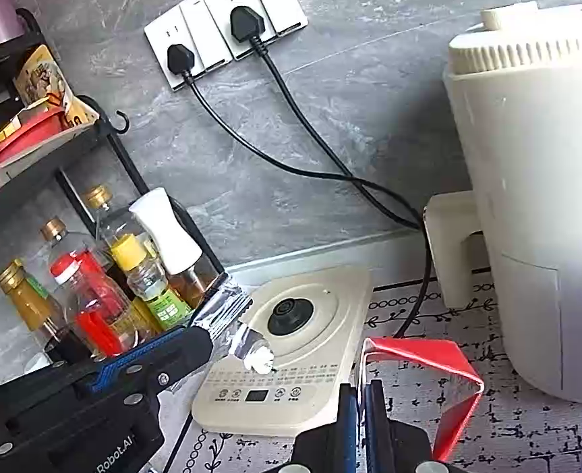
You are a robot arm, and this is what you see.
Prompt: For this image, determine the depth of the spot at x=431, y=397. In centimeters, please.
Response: 31.3 centimeters

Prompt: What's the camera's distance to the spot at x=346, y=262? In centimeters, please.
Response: 49.6 centimeters

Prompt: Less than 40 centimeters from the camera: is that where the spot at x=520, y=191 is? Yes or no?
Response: yes

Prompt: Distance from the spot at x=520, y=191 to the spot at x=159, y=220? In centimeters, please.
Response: 40.8 centimeters

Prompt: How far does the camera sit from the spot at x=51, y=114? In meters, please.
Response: 0.418 meters

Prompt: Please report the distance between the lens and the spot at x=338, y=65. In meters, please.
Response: 0.387 meters

